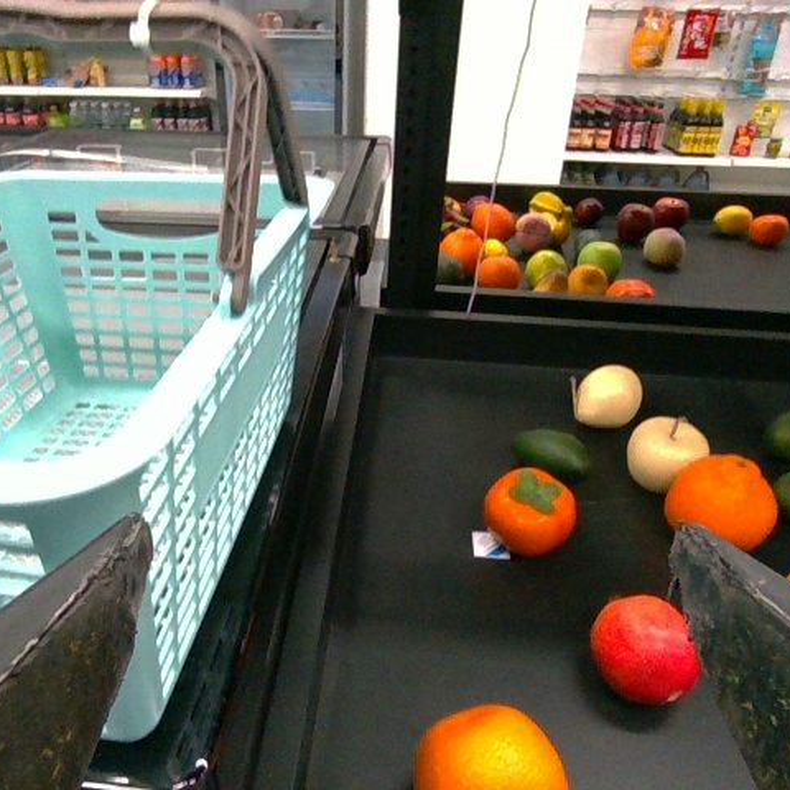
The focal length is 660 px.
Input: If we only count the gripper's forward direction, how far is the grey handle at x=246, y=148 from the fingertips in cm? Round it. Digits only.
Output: 19
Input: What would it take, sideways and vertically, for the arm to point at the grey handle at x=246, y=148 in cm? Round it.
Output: left by 5, up by 3
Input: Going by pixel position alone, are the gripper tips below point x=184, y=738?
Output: no
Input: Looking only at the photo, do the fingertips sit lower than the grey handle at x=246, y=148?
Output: yes
